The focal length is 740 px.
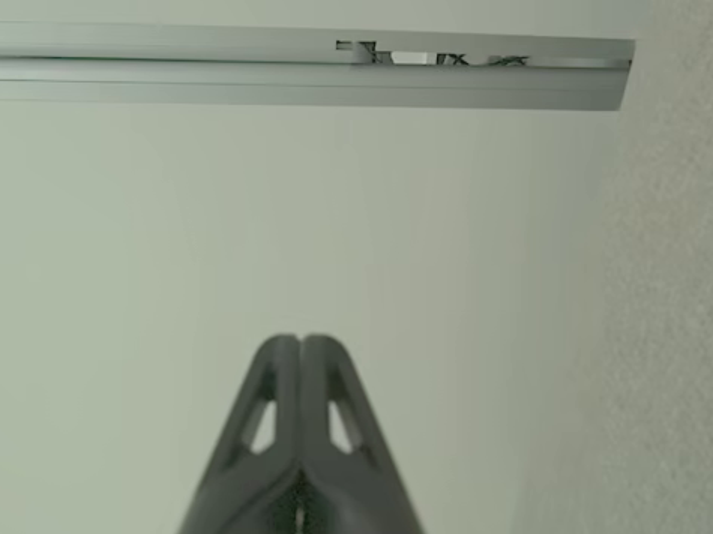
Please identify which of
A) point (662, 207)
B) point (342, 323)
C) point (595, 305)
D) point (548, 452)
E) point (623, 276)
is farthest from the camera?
point (342, 323)

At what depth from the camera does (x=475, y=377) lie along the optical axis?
2.756 ft

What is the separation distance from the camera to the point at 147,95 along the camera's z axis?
2.165 feet

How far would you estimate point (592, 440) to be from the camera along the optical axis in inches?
14.77

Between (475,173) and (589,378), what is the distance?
35.3cm

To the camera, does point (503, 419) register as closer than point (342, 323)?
No

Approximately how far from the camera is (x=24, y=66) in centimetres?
64.9

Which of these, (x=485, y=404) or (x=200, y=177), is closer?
(x=200, y=177)

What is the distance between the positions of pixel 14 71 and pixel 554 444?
21.69 inches

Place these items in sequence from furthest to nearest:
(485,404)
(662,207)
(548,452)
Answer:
(485,404) → (548,452) → (662,207)

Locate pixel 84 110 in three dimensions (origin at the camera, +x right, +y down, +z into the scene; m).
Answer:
(-0.248, -0.143, 0.664)

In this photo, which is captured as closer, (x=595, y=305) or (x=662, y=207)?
(x=662, y=207)

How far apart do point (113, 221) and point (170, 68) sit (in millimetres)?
167

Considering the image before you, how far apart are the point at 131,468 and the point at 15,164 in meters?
0.420

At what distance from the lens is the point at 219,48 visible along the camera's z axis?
64.0 cm

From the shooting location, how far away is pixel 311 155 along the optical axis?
27.29 inches

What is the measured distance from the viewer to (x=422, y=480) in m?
0.911

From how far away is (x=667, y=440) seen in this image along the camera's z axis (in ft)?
0.952

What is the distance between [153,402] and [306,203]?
0.321 meters

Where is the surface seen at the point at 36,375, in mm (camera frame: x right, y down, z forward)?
(-372, 126, 824)

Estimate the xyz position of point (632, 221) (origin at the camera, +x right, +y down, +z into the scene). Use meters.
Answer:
(0.127, -0.021, 0.349)

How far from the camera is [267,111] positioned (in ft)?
2.199

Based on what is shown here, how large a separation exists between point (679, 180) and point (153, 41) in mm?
478
